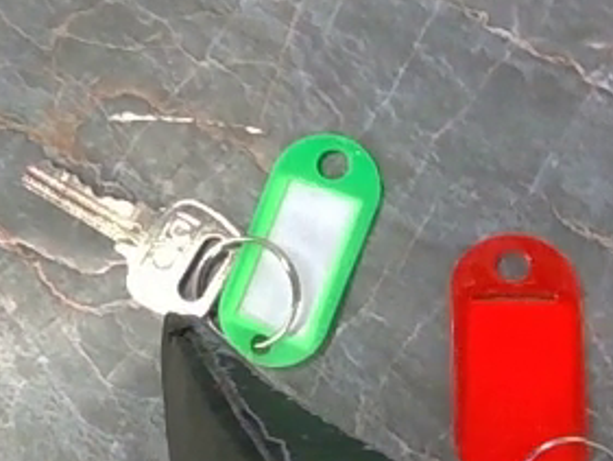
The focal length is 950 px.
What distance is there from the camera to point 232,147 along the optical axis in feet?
0.66

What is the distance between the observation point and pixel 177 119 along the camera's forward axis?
20.4cm

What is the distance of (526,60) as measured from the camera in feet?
0.66

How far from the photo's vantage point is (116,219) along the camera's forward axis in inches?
7.96

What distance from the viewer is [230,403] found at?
0.11m

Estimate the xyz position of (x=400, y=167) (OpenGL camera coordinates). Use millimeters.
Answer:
(17, 13, -199)

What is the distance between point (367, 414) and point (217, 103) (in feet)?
0.23

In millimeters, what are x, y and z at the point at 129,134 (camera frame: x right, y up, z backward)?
(-39, 21, -204)

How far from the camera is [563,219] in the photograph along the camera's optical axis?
196mm

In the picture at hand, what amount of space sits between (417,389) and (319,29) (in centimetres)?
7.6

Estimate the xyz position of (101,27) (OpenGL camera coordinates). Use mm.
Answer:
(-46, 46, -208)

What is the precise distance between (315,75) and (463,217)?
0.04 meters

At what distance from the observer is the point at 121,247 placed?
7.91 inches

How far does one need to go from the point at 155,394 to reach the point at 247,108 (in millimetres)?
63

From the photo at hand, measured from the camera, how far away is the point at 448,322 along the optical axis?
7.67 inches

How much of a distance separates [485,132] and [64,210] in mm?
87

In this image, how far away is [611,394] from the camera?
191 mm

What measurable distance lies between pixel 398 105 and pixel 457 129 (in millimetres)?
12
